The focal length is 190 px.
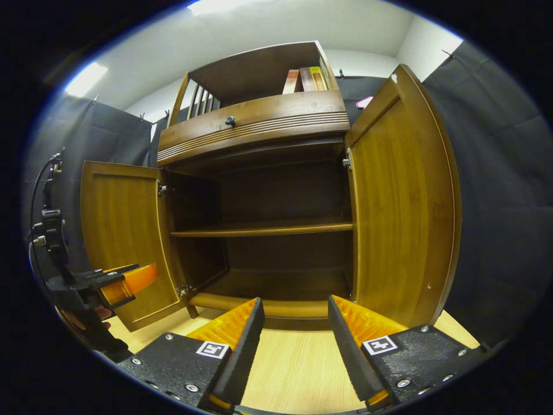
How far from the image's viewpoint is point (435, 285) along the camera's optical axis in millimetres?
109

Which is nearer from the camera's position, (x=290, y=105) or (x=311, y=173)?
(x=290, y=105)

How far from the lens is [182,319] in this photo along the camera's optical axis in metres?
0.55

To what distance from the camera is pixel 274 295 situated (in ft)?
2.02

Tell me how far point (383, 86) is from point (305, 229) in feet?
1.28

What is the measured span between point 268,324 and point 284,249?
425 millimetres

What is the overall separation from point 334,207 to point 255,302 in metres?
0.73

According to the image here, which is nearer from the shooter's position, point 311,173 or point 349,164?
point 349,164

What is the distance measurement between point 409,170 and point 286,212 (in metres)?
0.71

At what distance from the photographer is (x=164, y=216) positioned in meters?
0.55

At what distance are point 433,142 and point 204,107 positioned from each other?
3.436 ft

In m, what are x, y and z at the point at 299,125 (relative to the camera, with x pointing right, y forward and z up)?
(0.054, 0.420, 0.234)

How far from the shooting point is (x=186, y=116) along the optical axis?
36.01 inches

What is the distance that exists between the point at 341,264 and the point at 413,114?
2.709 feet

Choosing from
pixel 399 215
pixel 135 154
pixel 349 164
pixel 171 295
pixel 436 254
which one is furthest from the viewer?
pixel 135 154

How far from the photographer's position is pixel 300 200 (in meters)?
0.85

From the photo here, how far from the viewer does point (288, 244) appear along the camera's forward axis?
875mm

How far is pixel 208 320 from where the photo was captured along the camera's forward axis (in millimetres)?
561

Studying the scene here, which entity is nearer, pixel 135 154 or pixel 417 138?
pixel 417 138

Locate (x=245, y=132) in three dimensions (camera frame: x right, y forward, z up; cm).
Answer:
(-8.7, 45.5, 22.7)

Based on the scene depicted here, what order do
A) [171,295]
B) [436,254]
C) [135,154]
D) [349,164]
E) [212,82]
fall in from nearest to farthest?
[436,254]
[349,164]
[171,295]
[212,82]
[135,154]

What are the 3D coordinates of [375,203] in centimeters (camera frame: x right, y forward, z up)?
(16.4, 27.4, 0.9)

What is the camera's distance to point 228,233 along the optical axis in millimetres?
498
